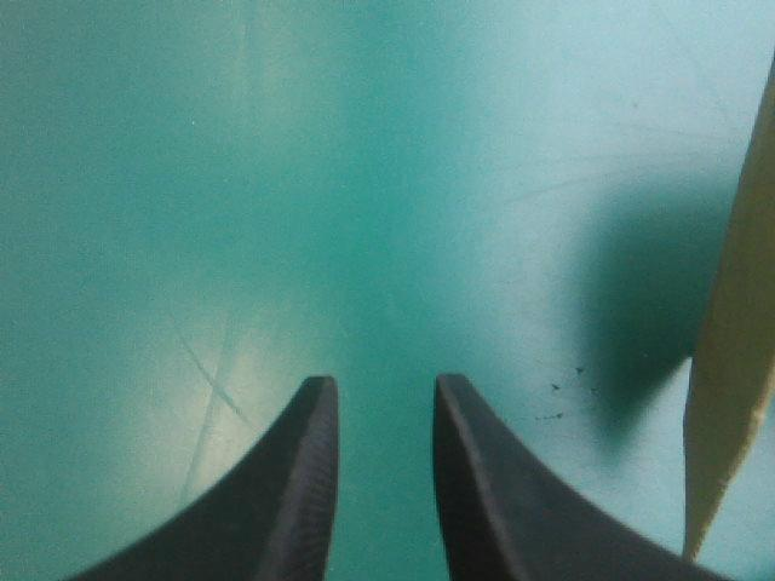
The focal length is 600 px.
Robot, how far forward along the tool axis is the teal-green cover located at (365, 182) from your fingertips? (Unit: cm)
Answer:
18.2
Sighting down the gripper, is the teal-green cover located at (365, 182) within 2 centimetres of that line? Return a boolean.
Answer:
true
